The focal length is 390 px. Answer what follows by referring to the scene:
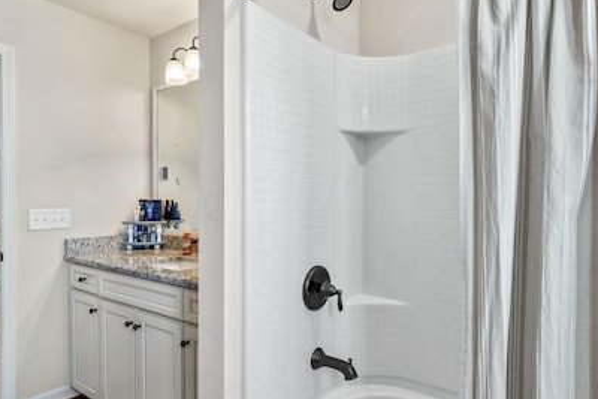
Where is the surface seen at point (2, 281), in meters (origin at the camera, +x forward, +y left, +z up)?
(2.28, 1.62, -0.46)

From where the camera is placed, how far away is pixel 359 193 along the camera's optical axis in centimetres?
186

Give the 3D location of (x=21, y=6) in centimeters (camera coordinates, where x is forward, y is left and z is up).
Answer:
(239, 158, 110)

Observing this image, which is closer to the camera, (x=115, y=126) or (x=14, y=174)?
(x=14, y=174)

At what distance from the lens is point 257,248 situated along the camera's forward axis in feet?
4.31

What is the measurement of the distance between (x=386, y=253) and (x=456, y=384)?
0.62 meters

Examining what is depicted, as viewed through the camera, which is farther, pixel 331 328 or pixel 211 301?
pixel 331 328

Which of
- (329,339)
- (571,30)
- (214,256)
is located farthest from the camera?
(329,339)

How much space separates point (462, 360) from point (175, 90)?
2.61 metres

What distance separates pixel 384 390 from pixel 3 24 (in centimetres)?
279

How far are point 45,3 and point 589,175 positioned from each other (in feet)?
9.64

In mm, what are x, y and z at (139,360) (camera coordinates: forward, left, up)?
(1970, 771, -793)

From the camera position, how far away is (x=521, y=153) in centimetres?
76

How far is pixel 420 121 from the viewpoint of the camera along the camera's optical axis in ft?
5.59

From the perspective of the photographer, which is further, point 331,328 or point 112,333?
point 112,333

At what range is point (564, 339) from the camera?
670mm

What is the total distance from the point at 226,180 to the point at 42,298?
6.12 feet

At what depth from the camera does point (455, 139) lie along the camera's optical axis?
5.26ft

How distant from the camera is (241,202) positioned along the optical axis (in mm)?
1292

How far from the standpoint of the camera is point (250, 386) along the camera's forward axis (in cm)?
129

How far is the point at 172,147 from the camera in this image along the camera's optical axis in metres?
2.84

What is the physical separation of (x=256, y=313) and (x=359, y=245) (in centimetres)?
72

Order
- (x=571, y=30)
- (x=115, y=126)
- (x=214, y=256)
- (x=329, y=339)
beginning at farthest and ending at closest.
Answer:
(x=115, y=126)
(x=329, y=339)
(x=214, y=256)
(x=571, y=30)
